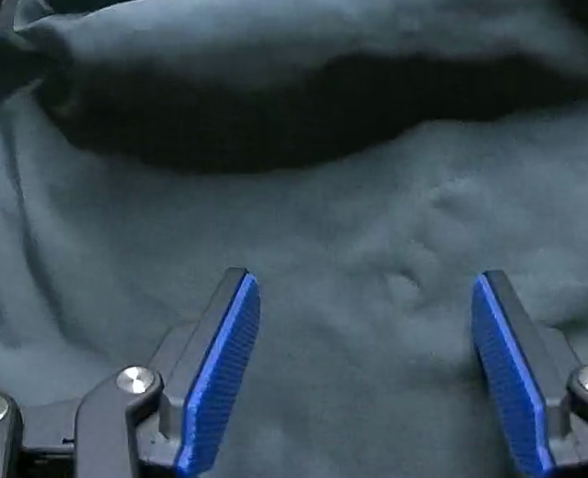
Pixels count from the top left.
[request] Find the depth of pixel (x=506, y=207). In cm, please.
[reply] 11.6
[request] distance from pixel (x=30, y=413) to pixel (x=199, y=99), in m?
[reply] 0.102
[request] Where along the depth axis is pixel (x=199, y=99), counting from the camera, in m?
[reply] 0.148
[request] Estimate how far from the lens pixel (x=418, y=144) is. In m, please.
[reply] 0.128
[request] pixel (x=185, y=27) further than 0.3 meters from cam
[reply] no
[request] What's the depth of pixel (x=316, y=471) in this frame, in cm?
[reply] 13.3
